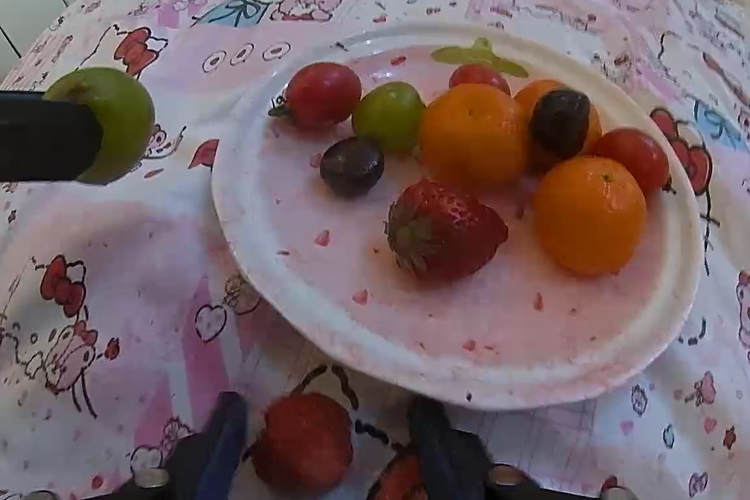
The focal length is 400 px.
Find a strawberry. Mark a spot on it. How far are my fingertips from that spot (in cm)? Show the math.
Where the fingertips would meet: at (330, 409), depth ~ 12.9 cm
Strawberry: at (442, 230), depth ~ 11.6 cm
Ahead = object depth - fingertip depth = 11.6 - 12.9 = -1.3 cm
Right of the fingertips ~ 3.3 cm
Down from the fingertips ~ -5.7 cm
Straight-line distance = sqrt(ahead**2 + right**2 + down**2) = sqrt((-1.3)**2 + 3.3**2 + (-5.7)**2) = 6.7 cm
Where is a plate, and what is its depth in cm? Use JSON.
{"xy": [280, 269], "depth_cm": 12.0}
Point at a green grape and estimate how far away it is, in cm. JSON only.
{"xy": [387, 115], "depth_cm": 14.9}
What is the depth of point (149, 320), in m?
0.14
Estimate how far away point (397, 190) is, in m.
0.16
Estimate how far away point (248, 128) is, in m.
0.15
